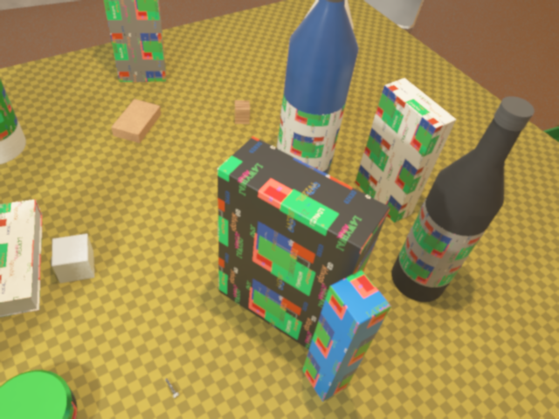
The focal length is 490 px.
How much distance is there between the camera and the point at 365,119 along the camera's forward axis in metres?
0.896

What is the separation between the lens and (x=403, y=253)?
632mm

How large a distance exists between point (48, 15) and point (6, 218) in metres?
2.259

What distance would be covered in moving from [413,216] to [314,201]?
355 mm

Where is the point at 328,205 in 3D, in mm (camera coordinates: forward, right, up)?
(445, 45, 4)

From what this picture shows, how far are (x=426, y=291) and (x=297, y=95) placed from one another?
30.6 cm

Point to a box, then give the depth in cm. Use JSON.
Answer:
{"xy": [403, 147], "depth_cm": 66.0}

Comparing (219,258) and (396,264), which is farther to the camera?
(396,264)

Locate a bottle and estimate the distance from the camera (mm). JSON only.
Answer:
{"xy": [459, 208], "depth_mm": 516}

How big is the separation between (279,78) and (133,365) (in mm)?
605

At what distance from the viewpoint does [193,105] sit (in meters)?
0.877

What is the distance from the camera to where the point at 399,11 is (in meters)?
1.900

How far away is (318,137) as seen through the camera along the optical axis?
0.679 m

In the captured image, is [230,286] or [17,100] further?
[17,100]

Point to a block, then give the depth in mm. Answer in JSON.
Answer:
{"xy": [242, 112], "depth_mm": 836}

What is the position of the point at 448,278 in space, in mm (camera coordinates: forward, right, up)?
(615, 213, -86)

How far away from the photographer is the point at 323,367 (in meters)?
0.518

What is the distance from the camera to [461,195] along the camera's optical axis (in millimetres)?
512

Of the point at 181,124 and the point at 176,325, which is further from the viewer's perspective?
the point at 181,124

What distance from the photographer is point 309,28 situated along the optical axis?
1.907ft
